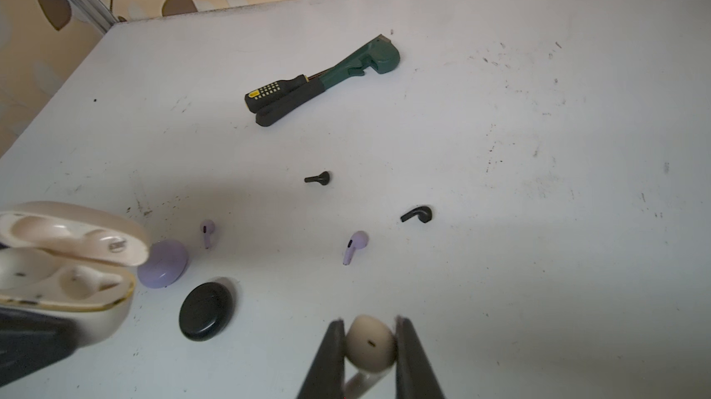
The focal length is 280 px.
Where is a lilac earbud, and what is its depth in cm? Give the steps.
Pixel: (358, 241)
Endpoints: (343, 256), (366, 233)
Span in pixels = sqrt((366 - 343)^2 + (256 - 233)^2) = 33 px
True span: about 3.1 cm
Distance from the camera = focal length * true span / span in pixels = 280 * 3.1 / 33 = 26.3 cm
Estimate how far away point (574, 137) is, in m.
0.313
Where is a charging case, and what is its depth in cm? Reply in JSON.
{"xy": [58, 274], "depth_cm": 11.4}
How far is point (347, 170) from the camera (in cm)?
34.0
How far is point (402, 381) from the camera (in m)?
0.068
